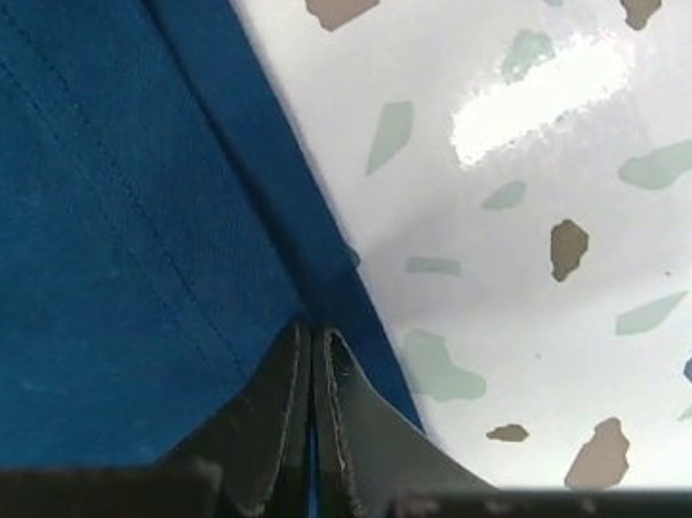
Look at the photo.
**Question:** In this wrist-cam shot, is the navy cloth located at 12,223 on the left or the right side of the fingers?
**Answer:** Should be left.

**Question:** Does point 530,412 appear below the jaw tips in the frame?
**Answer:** Yes.

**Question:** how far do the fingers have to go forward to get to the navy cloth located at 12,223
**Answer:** 1.2 cm or so.

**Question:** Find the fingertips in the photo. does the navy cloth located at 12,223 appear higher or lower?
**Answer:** In the photo, the navy cloth located at 12,223 appears higher than the fingertips.

